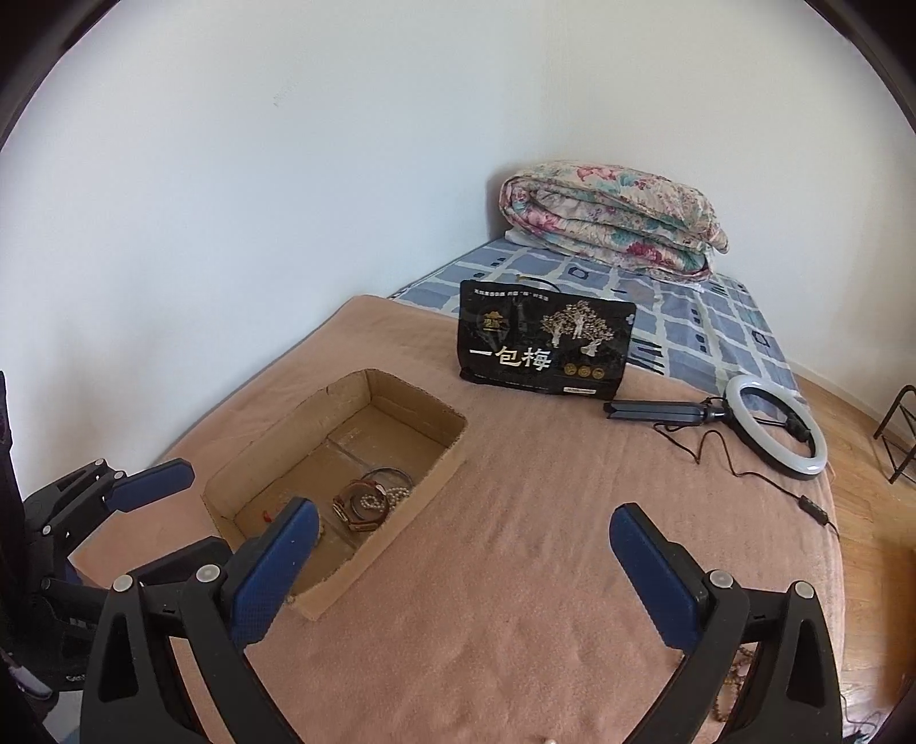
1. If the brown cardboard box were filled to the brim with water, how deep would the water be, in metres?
0.056 m
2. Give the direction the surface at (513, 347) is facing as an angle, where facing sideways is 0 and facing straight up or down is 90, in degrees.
17°
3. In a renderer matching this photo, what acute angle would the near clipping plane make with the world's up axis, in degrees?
37°
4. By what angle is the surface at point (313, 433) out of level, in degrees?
76°
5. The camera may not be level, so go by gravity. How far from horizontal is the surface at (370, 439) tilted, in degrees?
2°
